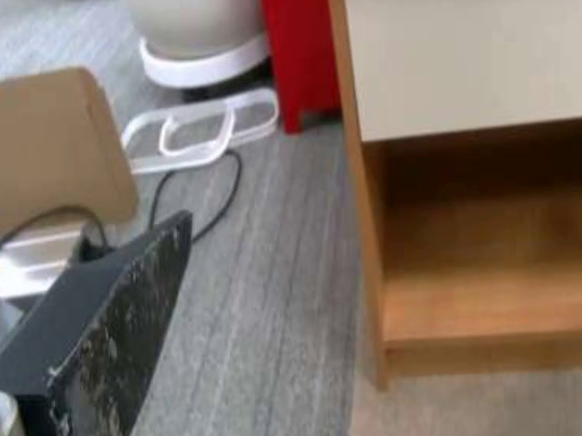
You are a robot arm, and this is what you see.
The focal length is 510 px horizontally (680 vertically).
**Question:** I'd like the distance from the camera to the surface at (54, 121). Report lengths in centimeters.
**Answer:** 90.9 cm

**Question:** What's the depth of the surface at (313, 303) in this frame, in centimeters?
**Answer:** 74.7 cm

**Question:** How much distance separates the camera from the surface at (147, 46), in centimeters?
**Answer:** 121.2 cm

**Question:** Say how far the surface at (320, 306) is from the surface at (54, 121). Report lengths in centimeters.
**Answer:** 51.9 cm

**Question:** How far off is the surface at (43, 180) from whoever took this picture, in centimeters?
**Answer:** 96.8 cm

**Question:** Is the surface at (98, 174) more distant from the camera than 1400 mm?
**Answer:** nope

